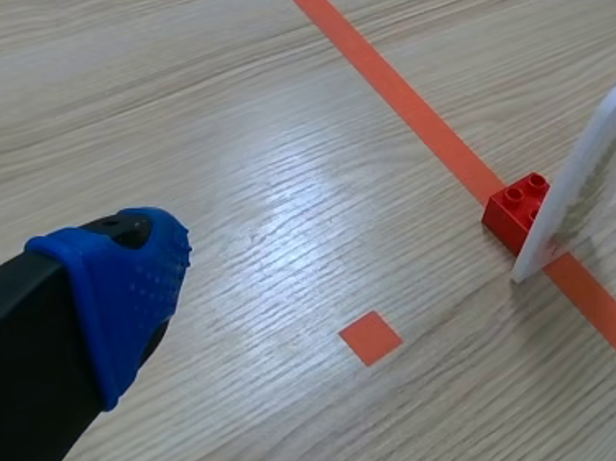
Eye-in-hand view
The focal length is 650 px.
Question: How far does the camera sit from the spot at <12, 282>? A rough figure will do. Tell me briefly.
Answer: It's 8 centimeters away.

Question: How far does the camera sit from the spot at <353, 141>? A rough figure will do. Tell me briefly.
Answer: It's 34 centimeters away.

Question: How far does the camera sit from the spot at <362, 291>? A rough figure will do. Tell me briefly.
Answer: It's 29 centimeters away.

